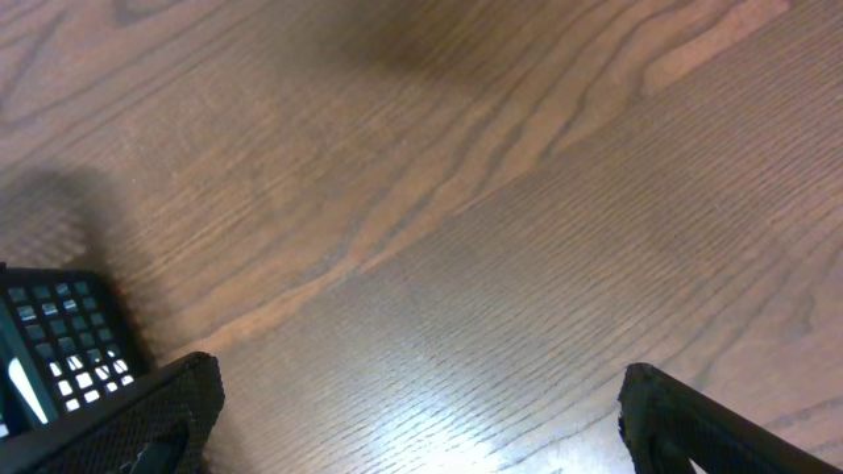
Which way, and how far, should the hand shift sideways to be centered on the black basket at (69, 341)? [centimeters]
Left 21.5 cm.
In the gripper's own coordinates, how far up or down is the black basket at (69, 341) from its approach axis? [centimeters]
Down 9.7 cm.
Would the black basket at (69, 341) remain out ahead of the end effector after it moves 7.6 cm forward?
Yes.
